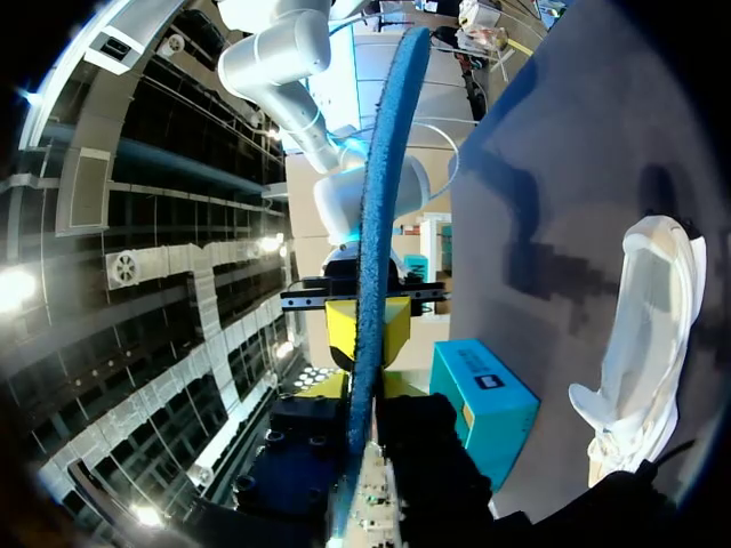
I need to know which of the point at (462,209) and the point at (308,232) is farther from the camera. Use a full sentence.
For the point at (462,209) versus the point at (308,232), the deeper object is the point at (308,232).
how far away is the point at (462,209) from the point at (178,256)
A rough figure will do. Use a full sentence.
The 3D distance between the point at (178,256) and the point at (462,209) comes to 20 feet.
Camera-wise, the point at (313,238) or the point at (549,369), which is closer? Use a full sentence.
Between the point at (313,238) and the point at (549,369), the lens is nearest to the point at (549,369).
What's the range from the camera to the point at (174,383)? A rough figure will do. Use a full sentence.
In this image, the depth of the point at (174,383) is roughly 13 feet.
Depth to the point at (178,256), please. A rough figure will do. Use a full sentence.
Looking through the camera, the point at (178,256) is about 15 feet away.
